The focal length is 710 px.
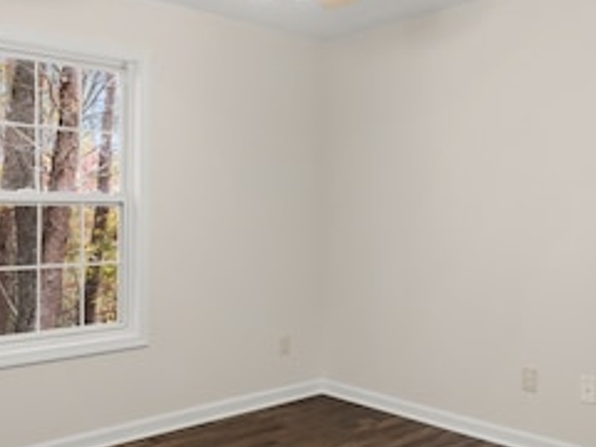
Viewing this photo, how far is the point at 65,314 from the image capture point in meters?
3.79

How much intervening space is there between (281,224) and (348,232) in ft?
1.46

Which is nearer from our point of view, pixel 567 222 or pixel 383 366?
pixel 567 222

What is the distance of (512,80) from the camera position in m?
3.73

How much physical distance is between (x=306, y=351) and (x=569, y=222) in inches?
78.7

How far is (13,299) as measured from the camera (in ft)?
11.8

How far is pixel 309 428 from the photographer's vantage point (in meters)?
4.06

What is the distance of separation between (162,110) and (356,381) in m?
2.12

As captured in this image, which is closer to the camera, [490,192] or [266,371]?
[490,192]

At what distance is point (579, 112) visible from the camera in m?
3.46

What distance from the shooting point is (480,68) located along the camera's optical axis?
388cm

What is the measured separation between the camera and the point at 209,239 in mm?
4228

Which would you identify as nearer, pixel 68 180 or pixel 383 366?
pixel 68 180

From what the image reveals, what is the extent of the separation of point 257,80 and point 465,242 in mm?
1629

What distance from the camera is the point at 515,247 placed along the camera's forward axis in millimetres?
3743

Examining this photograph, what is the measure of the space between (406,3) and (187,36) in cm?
127

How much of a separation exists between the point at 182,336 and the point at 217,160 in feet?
3.48

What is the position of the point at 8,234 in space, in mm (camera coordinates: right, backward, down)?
(-1455, -3569, 53)

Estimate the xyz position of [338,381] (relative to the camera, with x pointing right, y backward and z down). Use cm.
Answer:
(28, -475, 105)

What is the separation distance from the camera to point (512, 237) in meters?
3.76

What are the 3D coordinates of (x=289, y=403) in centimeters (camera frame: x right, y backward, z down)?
(-5, -458, 115)
